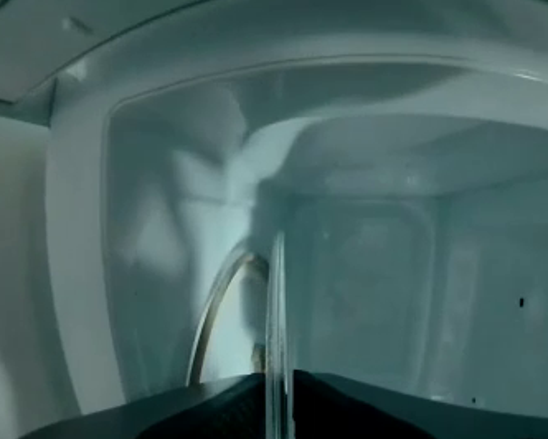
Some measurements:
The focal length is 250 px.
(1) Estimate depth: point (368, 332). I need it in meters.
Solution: roughly 0.264 m
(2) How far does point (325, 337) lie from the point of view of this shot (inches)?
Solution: roughly 10.7 in
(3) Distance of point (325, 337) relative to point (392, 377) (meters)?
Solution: roughly 0.102 m
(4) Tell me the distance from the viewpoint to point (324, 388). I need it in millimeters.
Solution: roughly 73 mm
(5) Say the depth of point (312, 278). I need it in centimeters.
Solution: roughly 27.5 cm
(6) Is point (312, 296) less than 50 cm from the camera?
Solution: yep
